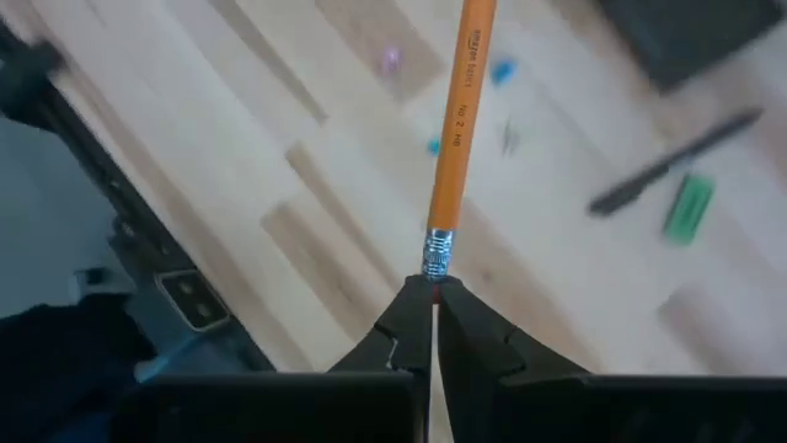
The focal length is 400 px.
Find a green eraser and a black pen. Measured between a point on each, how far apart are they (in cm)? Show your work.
Green eraser: pixel (686, 214), depth ≈ 27.7 cm
Black pen: pixel (627, 191), depth ≈ 27.8 cm
Difference across the image ≈ 4.4 cm
Depth difference = 27.8 - 27.7 = 0.1 cm
Total distance = √(difference across the image² + depth difference²) = √(4.4² + 0.1²) = 4.4 cm
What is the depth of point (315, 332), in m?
0.282
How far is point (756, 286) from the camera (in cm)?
27.8
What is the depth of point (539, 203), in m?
0.283
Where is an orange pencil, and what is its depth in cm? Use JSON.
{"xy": [474, 37], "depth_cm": 9.1}
